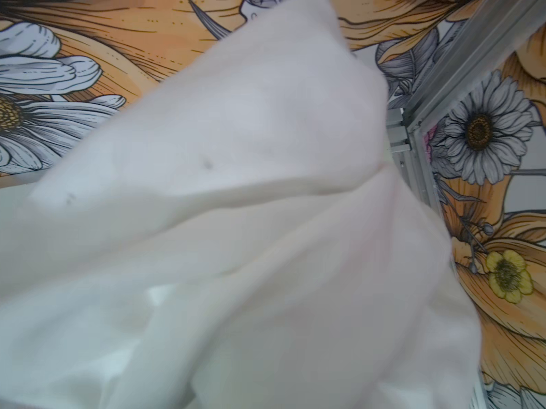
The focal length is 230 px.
Need depth of the surface at (25, 116) from the camera. (in cm)
Answer: 29.3 centimeters
distance from camera to the surface at (187, 56)? (in cm)
Answer: 24.6 centimeters
Straight-line distance, the surface at (25, 116) to the surface at (113, 36)? (in cm)
Answer: 18.1 centimeters
Please tell me the depth of the surface at (264, 365) as seen from the camera. (in cm)
Answer: 8.1 centimeters
Find the real distance, not the image one, between the surface at (264, 365) and the surface at (543, 258). (in cm)
Answer: 31.4 centimeters
What's the depth of the surface at (509, 198) in this frame? (in cm)
Answer: 25.4 centimeters
What is the depth value of the surface at (543, 258)? (in cm)
Answer: 22.3 centimeters
Under 52 centimeters from the camera, the surface at (402, 35)?
Answer: yes
